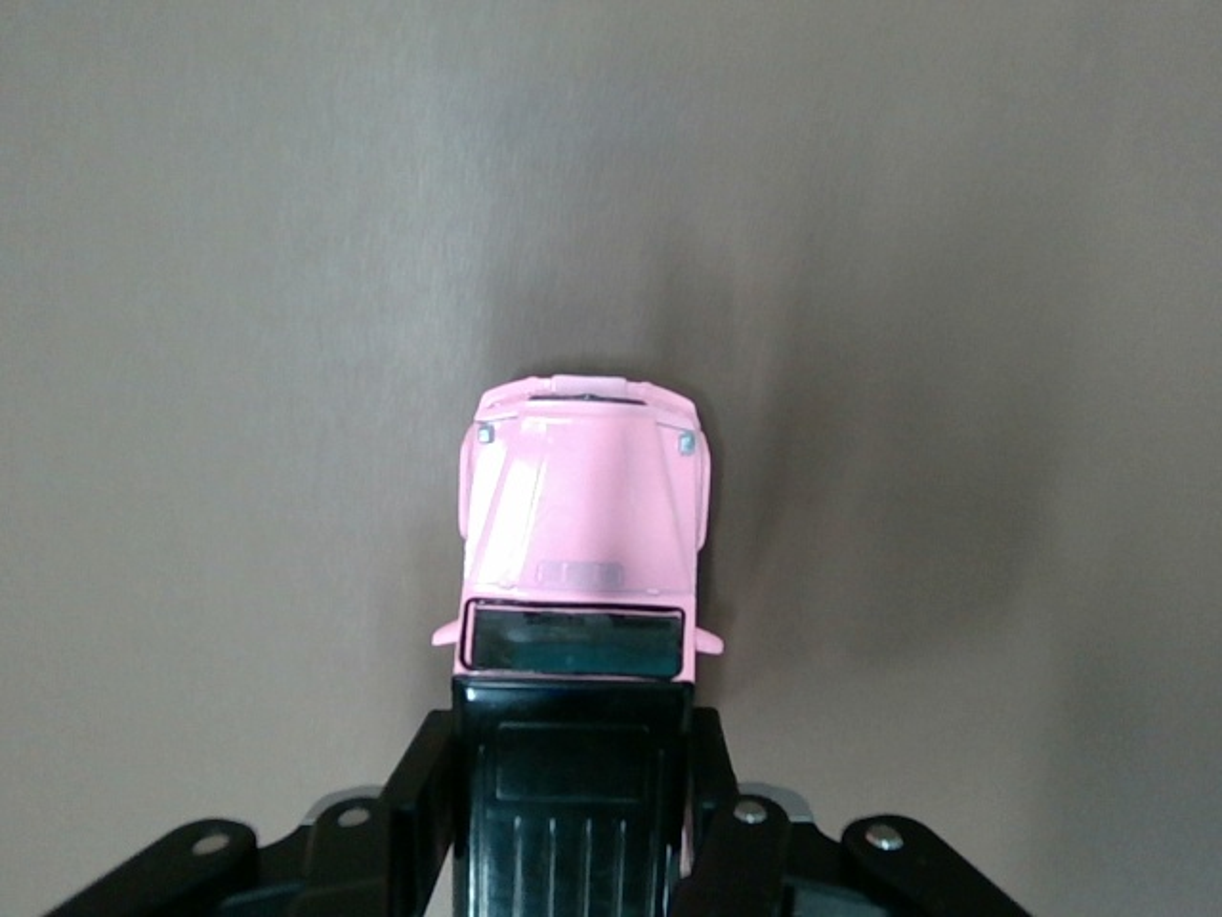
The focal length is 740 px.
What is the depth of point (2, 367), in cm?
17.0
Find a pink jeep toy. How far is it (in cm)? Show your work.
Location: (583, 476)
Endpoints: (576, 676), (583, 377)
Apparent size = √((583 − 576)² + (676 − 377)²) = 299 px
Physical size ≈ 5.8 cm
Depth = focal length × physical size ÷ apparent size = 740 × 5.8 ÷ 299 = 14.4 cm
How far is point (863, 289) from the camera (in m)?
0.167
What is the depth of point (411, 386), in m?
0.171
